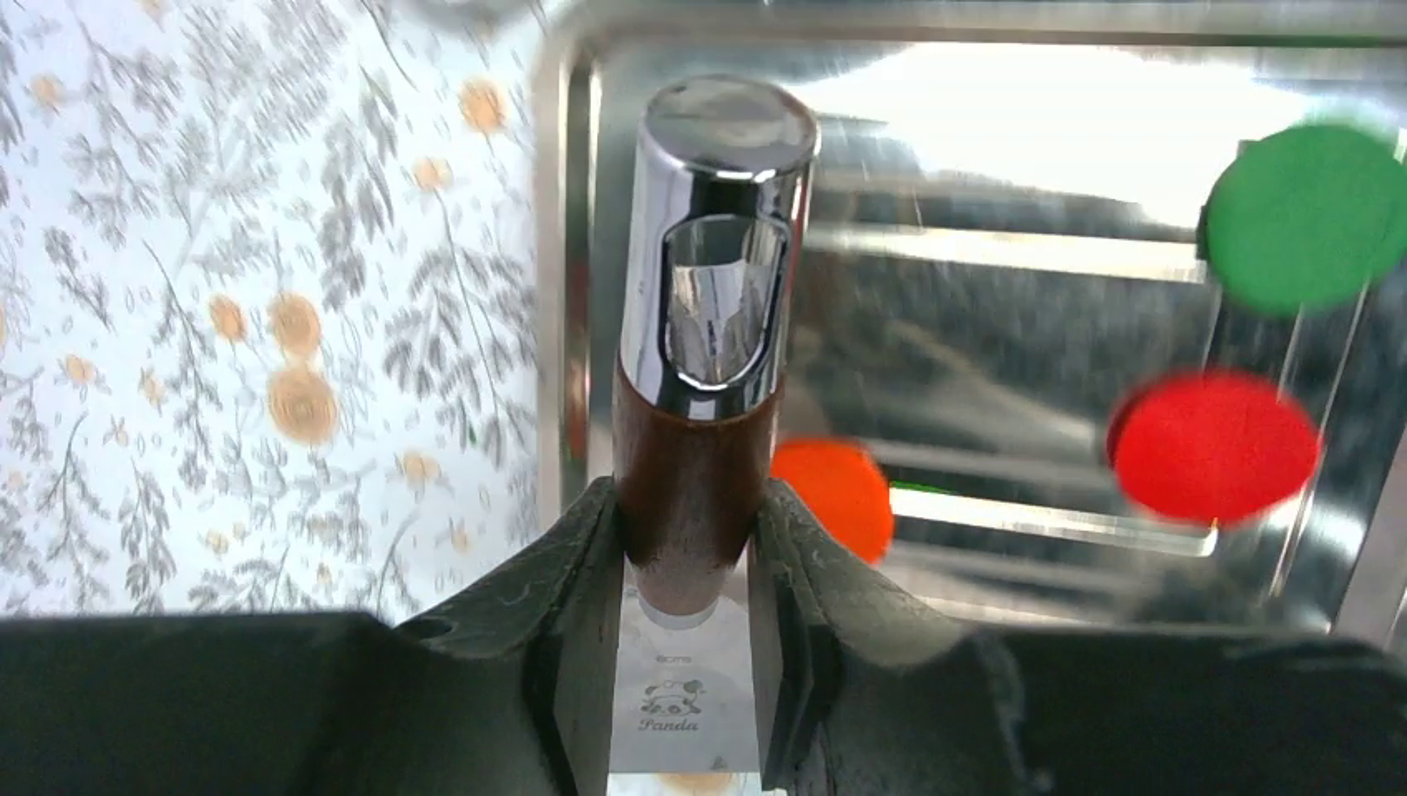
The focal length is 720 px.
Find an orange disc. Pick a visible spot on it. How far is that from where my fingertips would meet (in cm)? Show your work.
Where the fingertips would meet: at (696, 495), depth ≈ 14.9 cm
Orange disc: at (835, 493), depth ≈ 30.3 cm
Ahead = object depth - fingertip depth = 30.3 - 14.9 = 15.4 cm
Right of the fingertips ≈ 5.7 cm
Down from the fingertips ≈ 1.9 cm
Straight-line distance = √(ahead² + right² + down²) = √(15.4² + 5.7² + 1.9²) = 16.5 cm
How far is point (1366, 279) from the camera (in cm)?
24.2
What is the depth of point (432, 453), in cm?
34.6
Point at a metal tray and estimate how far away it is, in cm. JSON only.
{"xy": [996, 183], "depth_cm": 26.5}
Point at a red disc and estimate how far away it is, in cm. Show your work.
Position in the image: (1213, 445)
Edges: (1209, 524), (1218, 368)
Apparent size = √((1218 - 1209)² + (524 - 368)²) = 156 px
True size ≈ 6.0 cm
Distance = focal length × true size / apparent size = 720 × 6.0 / 156 = 27.7 cm
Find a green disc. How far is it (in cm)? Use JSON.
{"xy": [1306, 216], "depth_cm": 24.2}
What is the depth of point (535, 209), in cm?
30.3
